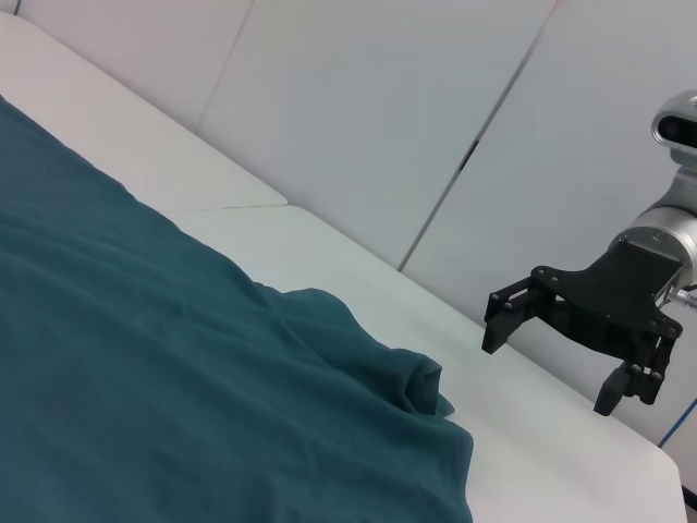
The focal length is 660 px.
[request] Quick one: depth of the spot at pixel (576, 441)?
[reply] 26.6 inches.
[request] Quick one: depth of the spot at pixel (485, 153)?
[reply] 32.9 inches.
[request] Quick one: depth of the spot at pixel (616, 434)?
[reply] 29.7 inches.
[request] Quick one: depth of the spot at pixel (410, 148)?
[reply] 34.4 inches.
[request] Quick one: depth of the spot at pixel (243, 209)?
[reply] 31.7 inches.
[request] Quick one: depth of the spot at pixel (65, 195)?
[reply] 23.3 inches.
